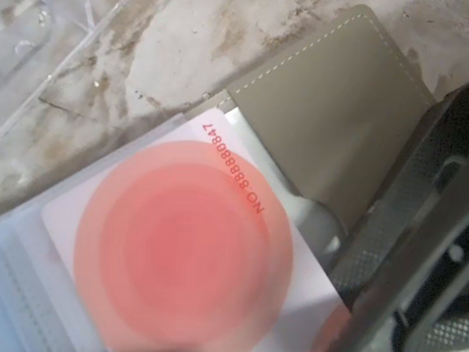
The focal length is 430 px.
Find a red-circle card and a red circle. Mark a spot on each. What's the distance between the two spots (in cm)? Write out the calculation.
Red-circle card: at (206, 290), depth ≈ 10.5 cm
Red circle: at (185, 247), depth ≈ 10.7 cm
Gap across the image ≈ 1.1 cm
Depth gap = 10.7 − 10.5 = 0.2 cm
Distance = √(gap across the image² + depth gap²) = √(1.1² + 0.2²) = 1.1 cm
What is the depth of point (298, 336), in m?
0.105
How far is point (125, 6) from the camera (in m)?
0.152
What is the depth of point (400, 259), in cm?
8.4
